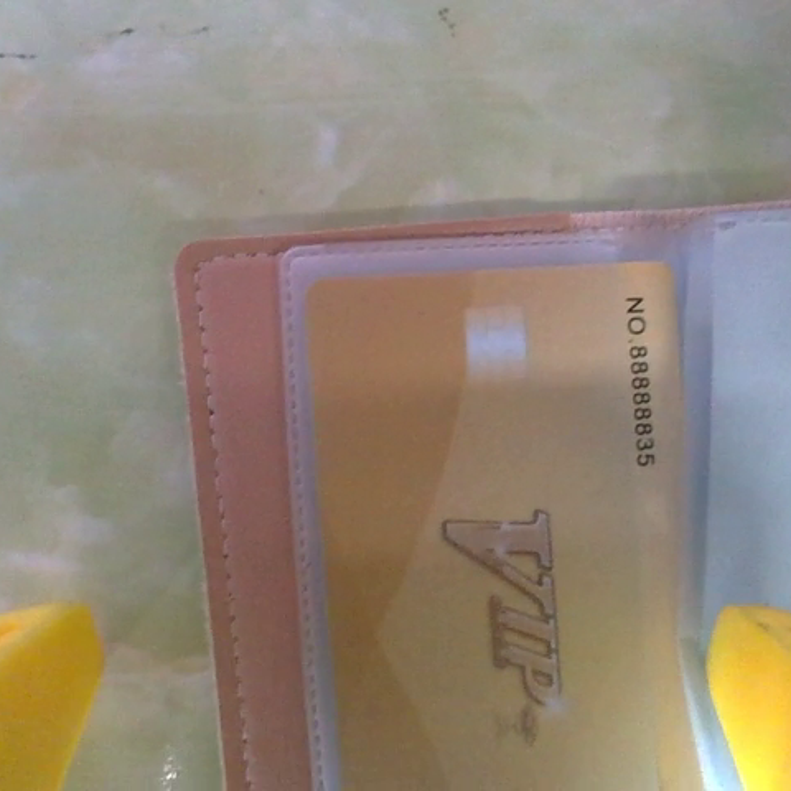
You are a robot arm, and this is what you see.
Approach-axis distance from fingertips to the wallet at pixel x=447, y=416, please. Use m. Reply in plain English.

The gripper's remaining advance to be level with the wallet at pixel x=447, y=416 is 0.013 meters.

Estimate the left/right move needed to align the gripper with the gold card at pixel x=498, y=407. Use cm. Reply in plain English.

With respect to the gripper tips, the lateral displacement of the gold card at pixel x=498, y=407 is 1.4 centimeters right.

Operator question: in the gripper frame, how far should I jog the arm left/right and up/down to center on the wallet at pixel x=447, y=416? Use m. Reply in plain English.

The alignment correction needed for the wallet at pixel x=447, y=416 in the gripper frame is 0.007 meters right and 0.023 meters up.

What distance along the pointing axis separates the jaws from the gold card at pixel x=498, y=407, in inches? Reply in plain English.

Moving straight along its axis, the tool tip reaches the level of the gold card at pixel x=498, y=407 after 0.6 inches.

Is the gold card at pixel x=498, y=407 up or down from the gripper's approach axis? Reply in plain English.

In the gripper frame, pointing straight at the gold card at pixel x=498, y=407 requires the gripper to move up.

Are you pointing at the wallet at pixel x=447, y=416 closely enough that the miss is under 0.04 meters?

Yes.

